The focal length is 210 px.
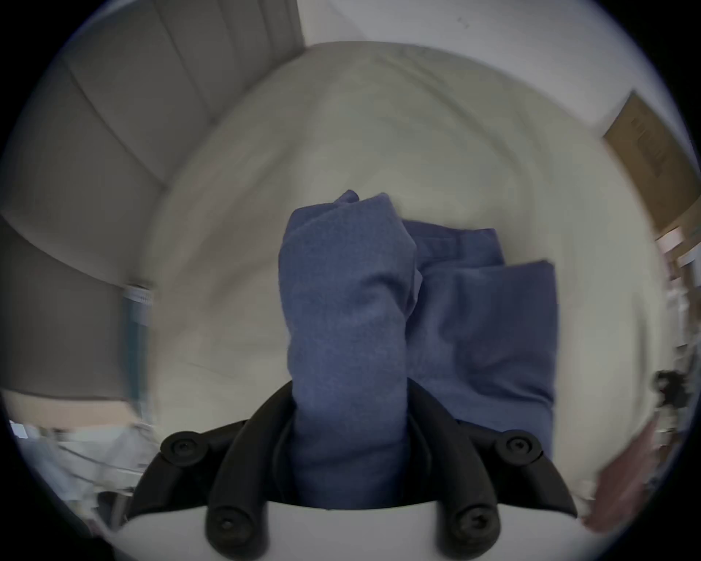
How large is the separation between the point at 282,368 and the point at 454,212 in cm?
19.9

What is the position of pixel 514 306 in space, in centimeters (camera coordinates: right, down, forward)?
(13.1, 2.0, 13.2)

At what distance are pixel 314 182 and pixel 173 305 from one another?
0.199m

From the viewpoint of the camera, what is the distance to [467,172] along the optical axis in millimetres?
183

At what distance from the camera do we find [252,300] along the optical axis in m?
0.163

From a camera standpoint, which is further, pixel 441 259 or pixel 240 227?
pixel 240 227

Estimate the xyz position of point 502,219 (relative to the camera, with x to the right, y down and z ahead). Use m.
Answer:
(0.151, -0.061, 0.164)

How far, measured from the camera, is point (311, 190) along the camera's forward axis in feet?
0.613

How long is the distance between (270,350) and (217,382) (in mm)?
66

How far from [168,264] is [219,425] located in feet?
0.611

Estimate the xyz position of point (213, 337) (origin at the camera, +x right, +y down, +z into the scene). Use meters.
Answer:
(-0.124, 0.051, 0.158)

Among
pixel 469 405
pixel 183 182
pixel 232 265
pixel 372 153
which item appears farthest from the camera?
pixel 183 182

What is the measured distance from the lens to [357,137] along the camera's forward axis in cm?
20.7

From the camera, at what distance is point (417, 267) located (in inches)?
5.98

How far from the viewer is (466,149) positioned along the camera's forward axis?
194 mm

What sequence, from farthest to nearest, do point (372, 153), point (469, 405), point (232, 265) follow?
point (372, 153) → point (232, 265) → point (469, 405)

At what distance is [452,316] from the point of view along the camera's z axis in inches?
5.47

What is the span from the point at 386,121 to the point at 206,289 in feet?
0.942

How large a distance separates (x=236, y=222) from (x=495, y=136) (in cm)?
36.1

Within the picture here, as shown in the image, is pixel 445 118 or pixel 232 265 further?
pixel 445 118

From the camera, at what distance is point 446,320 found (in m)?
0.138

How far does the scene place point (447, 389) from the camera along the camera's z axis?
12.8cm

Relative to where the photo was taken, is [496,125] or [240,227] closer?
[240,227]
